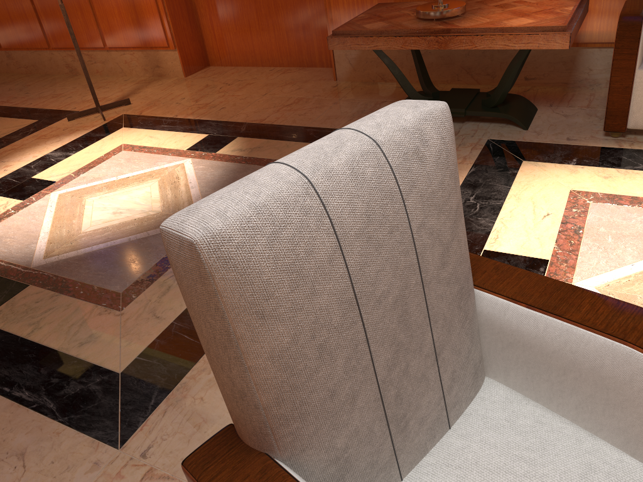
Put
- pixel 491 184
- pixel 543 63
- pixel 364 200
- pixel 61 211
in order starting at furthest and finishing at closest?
pixel 543 63
pixel 61 211
pixel 491 184
pixel 364 200

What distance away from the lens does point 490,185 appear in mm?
2610

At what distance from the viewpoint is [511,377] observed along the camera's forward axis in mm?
1148

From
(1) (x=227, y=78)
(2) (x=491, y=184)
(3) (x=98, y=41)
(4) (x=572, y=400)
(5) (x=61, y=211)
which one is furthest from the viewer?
(3) (x=98, y=41)

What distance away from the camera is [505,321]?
1.08 metres

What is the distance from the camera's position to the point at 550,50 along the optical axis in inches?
137

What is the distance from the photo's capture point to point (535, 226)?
2274mm

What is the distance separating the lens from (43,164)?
12.0 feet

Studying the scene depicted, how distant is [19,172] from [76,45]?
1.17m

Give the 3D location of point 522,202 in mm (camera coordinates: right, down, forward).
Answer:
(882, -72, 2447)

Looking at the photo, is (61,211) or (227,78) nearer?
(61,211)

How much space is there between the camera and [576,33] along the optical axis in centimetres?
270

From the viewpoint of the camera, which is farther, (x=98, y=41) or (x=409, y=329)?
(x=98, y=41)

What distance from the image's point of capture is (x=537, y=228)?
226 centimetres

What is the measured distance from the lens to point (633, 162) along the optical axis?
261 cm

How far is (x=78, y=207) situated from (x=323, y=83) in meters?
2.08

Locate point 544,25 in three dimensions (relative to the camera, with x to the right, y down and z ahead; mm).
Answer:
(1042, -905, 2604)

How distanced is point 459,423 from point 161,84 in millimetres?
4469

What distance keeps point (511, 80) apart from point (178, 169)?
6.34 feet

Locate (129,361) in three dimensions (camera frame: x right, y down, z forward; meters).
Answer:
(-0.66, 0.49, 1.92)

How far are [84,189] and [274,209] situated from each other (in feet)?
9.16

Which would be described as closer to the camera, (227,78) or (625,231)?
(625,231)

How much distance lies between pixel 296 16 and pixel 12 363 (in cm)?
347
